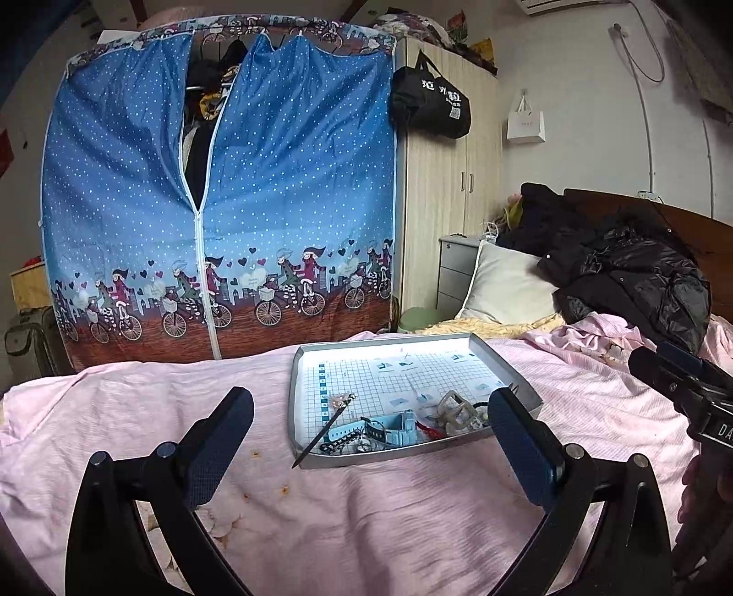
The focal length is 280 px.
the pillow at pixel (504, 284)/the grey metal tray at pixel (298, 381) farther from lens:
pillow
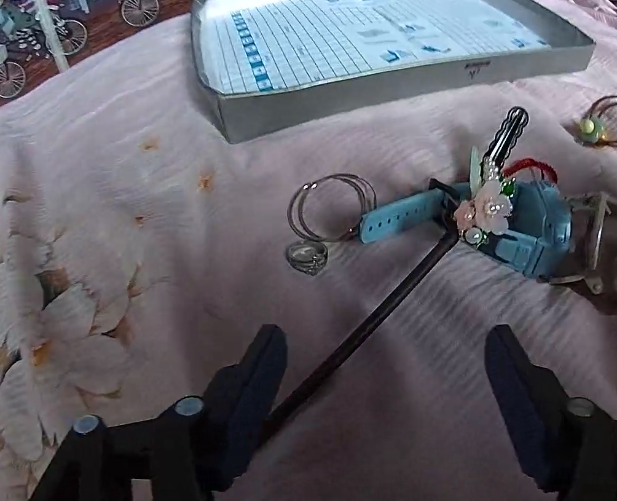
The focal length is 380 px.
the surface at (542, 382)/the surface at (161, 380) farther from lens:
surface at (161, 380)
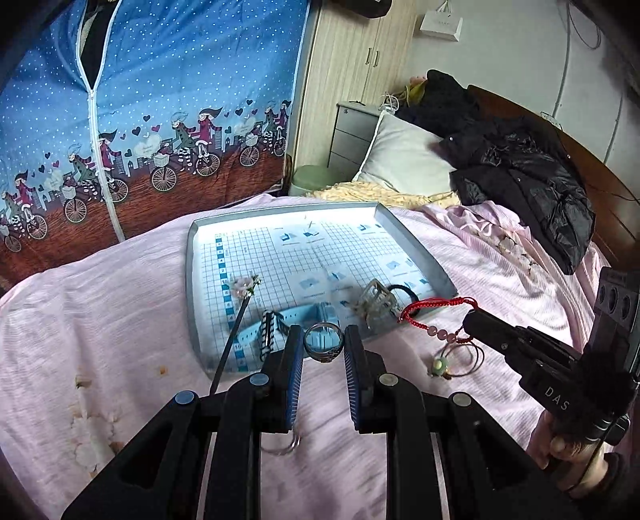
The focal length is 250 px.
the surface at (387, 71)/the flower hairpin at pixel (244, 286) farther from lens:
surface at (387, 71)
